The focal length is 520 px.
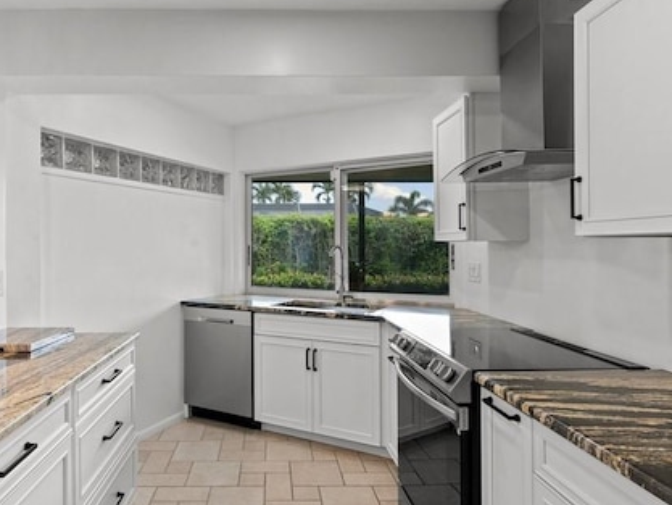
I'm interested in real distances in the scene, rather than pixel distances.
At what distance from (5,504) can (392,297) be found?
3.15m

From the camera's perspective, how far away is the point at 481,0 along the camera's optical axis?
8.02 ft

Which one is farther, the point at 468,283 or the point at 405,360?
the point at 468,283

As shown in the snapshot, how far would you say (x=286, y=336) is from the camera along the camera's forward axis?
3.76 metres

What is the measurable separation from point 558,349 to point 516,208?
30.6 inches

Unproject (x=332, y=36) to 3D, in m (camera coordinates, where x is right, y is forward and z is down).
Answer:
(-0.02, 2.49, -1.03)

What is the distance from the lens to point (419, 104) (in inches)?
151

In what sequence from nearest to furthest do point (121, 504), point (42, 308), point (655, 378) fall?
1. point (655, 378)
2. point (121, 504)
3. point (42, 308)

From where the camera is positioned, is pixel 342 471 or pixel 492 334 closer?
pixel 492 334

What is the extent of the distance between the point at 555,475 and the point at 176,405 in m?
3.21

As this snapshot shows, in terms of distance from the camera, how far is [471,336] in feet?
8.34

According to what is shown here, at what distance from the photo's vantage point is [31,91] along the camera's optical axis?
2.48 m

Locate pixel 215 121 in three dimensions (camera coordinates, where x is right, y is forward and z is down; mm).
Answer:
(-1054, 4422, -1133)

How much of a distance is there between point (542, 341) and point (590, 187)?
3.17ft

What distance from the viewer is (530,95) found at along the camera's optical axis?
2.27 metres

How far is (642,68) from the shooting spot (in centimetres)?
152

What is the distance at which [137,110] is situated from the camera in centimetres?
357

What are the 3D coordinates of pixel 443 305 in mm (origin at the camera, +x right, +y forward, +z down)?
(738, 3800, 370)

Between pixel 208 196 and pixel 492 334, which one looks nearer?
pixel 492 334

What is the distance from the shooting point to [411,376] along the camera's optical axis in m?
2.40

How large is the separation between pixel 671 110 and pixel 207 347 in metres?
3.36

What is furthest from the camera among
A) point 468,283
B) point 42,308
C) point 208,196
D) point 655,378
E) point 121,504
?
point 208,196

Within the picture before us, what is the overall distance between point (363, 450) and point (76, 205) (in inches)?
96.3
